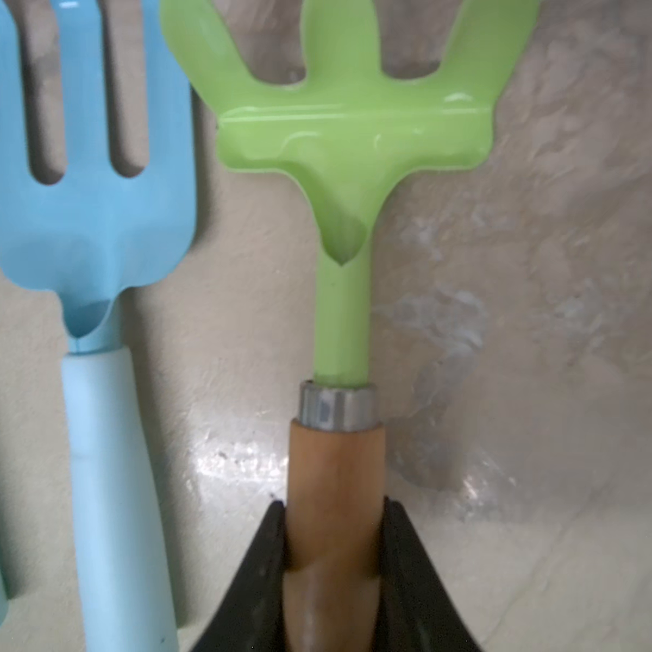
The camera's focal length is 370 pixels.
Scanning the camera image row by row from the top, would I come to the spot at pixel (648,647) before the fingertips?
no
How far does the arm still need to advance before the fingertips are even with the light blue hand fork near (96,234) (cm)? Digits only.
4.7
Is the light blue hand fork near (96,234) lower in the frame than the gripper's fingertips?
no
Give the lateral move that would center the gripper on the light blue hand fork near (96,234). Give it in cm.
left 7.3
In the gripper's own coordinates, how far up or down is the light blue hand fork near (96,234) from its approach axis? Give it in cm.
up 6.1
